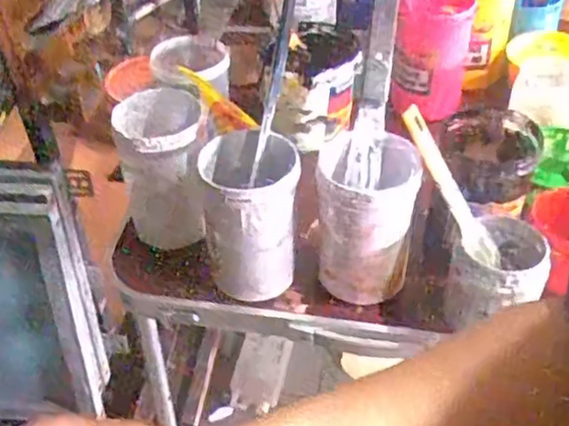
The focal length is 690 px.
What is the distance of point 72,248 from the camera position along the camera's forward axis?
106.3 cm

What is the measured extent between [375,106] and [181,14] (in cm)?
170.1

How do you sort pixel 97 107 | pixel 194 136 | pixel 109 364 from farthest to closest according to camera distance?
pixel 109 364 → pixel 97 107 → pixel 194 136

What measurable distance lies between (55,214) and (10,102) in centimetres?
17.2

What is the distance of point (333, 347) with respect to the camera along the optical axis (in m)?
0.694

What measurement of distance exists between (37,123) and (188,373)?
22.87 inches

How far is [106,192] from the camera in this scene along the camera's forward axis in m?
1.058

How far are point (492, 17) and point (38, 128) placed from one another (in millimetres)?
649

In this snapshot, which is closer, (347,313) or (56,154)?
(347,313)

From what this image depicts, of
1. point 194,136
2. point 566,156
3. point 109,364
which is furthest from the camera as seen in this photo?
point 109,364

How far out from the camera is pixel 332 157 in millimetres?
669

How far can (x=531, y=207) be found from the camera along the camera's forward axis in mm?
739

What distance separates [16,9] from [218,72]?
0.257 meters

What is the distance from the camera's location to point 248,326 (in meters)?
0.710

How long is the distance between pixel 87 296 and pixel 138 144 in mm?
548

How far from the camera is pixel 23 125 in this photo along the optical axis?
982 millimetres

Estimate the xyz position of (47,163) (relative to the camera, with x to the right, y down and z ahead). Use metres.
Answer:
(-0.355, -0.075, 1.012)

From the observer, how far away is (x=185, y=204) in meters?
0.679

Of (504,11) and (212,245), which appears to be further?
(504,11)

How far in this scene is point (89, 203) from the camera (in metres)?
1.065

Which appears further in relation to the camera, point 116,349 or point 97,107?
point 116,349

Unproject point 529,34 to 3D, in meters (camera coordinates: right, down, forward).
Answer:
(0.340, -0.249, 0.976)

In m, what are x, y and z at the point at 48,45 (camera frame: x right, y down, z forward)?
(-0.298, -0.212, 0.852)
